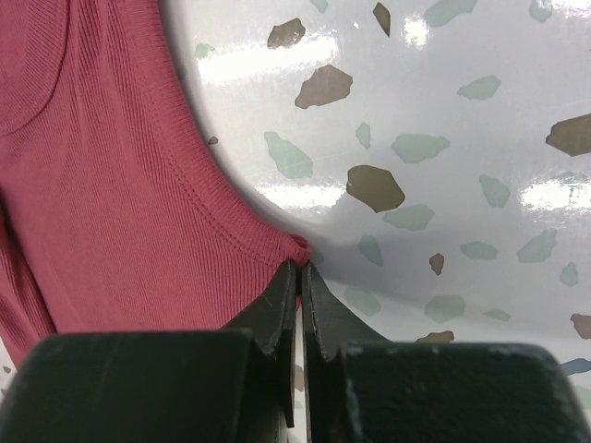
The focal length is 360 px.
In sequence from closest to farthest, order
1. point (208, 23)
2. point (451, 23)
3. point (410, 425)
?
1. point (410, 425)
2. point (451, 23)
3. point (208, 23)

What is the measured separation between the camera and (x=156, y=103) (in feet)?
0.472

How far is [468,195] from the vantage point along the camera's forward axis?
11.7cm

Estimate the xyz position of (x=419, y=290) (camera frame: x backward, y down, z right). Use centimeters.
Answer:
(-13.8, 2.4, 4.5)

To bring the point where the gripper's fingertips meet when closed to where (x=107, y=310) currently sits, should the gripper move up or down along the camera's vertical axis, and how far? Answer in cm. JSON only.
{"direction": "down", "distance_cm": 3.2}

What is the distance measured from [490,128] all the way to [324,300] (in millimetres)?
70

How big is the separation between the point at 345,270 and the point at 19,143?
179mm

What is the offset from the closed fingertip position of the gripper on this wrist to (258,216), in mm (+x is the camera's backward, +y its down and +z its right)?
(-1, -22, -17)

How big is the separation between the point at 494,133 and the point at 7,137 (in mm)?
226

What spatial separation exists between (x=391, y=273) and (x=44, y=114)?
0.175 m

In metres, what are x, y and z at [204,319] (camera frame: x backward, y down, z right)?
(-0.183, 0.047, -0.050)

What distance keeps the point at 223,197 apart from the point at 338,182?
4.9 cm

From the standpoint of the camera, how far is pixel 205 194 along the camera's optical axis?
15.2cm

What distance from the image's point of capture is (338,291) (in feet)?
0.502

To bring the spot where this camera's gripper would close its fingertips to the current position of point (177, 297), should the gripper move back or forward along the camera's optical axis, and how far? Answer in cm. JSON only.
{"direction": "forward", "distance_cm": 3.5}

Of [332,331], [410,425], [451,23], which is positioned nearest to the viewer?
[410,425]

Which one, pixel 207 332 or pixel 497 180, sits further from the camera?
pixel 497 180

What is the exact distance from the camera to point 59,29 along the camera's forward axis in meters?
0.147

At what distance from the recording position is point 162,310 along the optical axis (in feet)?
0.636

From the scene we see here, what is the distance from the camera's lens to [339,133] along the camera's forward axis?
0.125 m

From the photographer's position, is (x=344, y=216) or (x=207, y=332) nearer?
(x=207, y=332)

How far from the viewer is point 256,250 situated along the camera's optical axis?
15.4 centimetres

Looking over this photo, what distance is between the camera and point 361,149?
0.407 feet

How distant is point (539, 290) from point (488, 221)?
3.0 centimetres

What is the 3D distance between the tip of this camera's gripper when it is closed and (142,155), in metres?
0.084

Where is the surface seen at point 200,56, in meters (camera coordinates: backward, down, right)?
(-0.132, -0.062, -0.037)

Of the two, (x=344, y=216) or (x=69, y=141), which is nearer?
(x=344, y=216)
